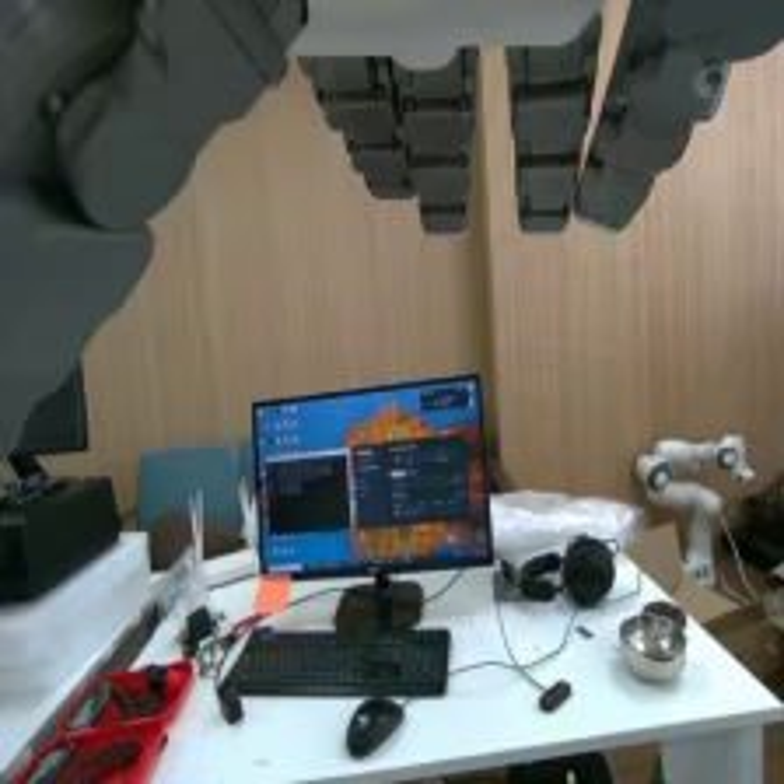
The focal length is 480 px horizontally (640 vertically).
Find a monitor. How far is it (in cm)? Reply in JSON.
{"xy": [379, 484], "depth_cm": 111.3}
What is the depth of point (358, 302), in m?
2.84
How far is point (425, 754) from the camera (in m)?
0.75
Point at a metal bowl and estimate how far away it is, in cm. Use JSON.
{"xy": [652, 645], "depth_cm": 84.2}
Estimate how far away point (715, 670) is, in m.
0.83
